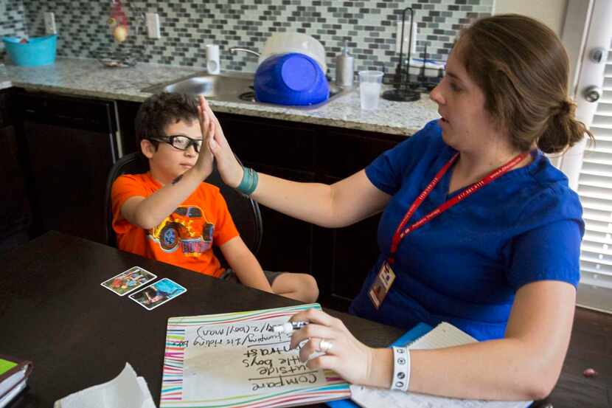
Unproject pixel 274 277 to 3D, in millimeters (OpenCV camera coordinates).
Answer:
(-95, 223, 1691)

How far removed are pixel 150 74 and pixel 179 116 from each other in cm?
152

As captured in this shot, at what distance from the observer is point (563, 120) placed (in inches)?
45.0

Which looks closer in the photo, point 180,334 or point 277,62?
point 180,334

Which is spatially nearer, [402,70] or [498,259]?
[498,259]

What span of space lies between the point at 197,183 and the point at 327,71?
1.60 metres

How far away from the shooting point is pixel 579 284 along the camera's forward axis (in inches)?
101

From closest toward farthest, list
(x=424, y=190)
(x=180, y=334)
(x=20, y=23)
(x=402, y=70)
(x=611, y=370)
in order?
(x=180, y=334)
(x=424, y=190)
(x=611, y=370)
(x=402, y=70)
(x=20, y=23)

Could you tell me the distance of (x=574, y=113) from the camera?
1.16 m

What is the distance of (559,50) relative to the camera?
1081 millimetres

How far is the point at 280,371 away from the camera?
0.93 metres

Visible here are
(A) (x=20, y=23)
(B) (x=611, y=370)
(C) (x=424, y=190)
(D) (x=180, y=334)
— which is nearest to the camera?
(D) (x=180, y=334)

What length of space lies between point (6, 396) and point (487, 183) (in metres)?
0.97

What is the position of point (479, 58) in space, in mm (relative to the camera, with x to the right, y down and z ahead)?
(344, -288, 1107)

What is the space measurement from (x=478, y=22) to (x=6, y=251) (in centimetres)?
119

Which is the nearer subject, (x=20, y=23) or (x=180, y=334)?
(x=180, y=334)

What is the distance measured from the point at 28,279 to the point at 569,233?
1.11 m

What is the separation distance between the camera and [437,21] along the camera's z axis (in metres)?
2.50

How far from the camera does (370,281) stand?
4.64ft

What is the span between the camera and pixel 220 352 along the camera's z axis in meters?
0.98

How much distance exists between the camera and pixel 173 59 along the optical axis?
313 cm

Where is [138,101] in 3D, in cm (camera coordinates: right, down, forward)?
(-75, -46, 249)

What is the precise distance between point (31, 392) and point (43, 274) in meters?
0.39
